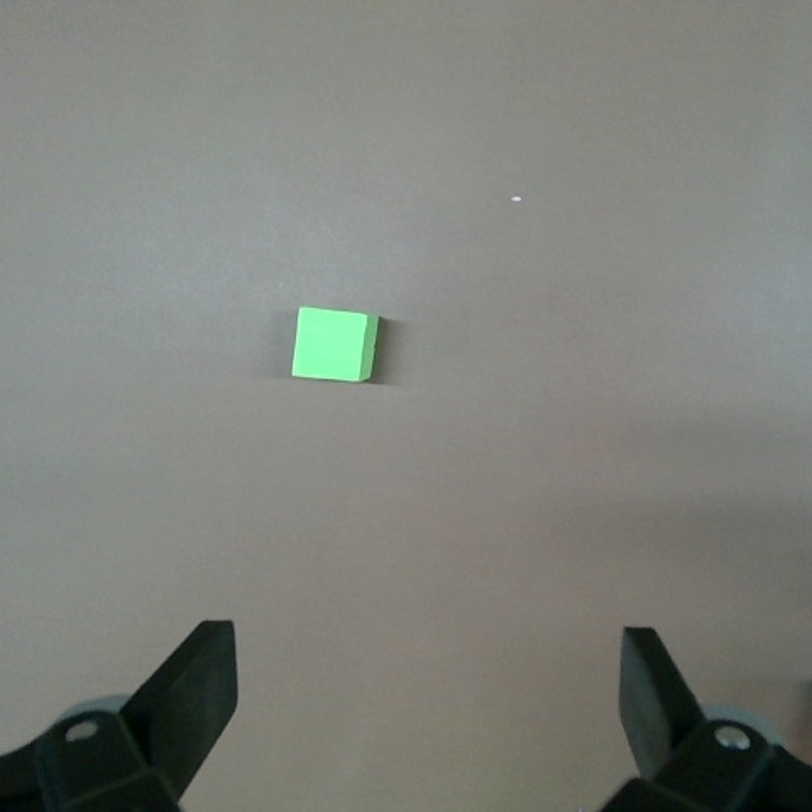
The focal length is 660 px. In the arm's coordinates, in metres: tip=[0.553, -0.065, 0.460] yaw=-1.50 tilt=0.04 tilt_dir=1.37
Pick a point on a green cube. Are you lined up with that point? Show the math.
Green cube: pixel (335, 339)
Where the gripper would land: (479, 440)
Error right in the image ~ -0.119 m
Error up in the image ~ 0.097 m
Image right, in the arm's axes = (cos(yaw), sin(yaw)) = (cos(-1.50), sin(-1.50)) = (0.071, -0.997)
Image up, in the arm's axes = (-sin(yaw), cos(yaw)) = (0.997, 0.071)
Move = error right * image right + error up * image up = -0.119 * (0.071, -0.997) + 0.097 * (0.997, 0.071) = (0.088, 0.126) m
New position = tip + move = (0.553, -0.065) + (0.088, 0.126) = (0.641, 0.061) m
Length of the move = sqrt(0.088**2 + 0.126**2) = 0.154 m
Lined up (within 0.02 m)? 0.154 >= 0.02, so no
